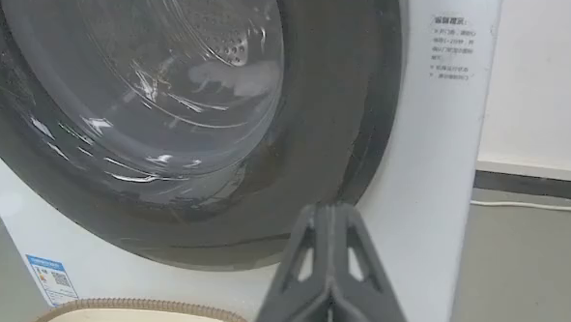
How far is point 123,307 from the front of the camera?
1.925ft

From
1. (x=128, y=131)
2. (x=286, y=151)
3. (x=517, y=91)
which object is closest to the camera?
(x=286, y=151)

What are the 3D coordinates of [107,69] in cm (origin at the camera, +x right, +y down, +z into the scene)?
(-18.8, -9.7, 51.8)

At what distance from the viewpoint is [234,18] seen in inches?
16.89

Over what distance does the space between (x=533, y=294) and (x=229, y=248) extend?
0.537 m

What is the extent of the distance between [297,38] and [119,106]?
27.3 cm

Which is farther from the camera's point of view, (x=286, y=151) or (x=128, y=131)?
(x=128, y=131)

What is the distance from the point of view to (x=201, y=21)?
17.46 inches

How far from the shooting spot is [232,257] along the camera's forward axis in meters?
0.472

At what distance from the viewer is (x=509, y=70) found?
836 mm

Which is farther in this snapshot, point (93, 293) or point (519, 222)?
point (519, 222)

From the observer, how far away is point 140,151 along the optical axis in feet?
1.739

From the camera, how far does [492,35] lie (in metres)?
0.326

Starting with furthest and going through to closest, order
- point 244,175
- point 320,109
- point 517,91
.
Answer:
point 517,91, point 244,175, point 320,109

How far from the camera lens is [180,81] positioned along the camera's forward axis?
486mm

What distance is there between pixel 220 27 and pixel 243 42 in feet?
0.081

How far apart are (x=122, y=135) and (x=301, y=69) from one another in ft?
0.876

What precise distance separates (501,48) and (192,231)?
0.648 m

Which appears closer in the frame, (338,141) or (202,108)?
(338,141)

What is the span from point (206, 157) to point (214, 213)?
0.234ft

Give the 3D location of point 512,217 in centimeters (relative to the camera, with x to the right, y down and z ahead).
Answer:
(44.1, 10.8, 88.8)

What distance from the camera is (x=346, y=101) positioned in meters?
0.342

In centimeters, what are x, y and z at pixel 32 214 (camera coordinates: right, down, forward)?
(-33.4, 7.0, 63.7)
